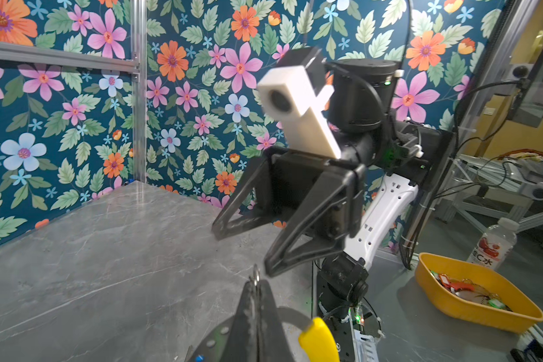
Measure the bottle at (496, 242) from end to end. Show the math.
Real span: about 15.2 cm
Edge pixels: (481, 265), (511, 221)
Apparent span = sqrt((511 - 481)^2 + (265 - 221)^2) = 53 px
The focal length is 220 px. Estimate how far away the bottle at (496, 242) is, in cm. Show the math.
Depth = focal length * real span / apparent span = 220 * 15.2 / 53 = 63.1 cm
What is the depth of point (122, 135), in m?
0.80
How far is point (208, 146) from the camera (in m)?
0.82
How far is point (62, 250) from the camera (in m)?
0.52
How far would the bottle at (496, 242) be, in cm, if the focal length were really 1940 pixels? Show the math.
Depth = focal length * real span / apparent span = 1940 * 15.2 / 53 = 556.4 cm
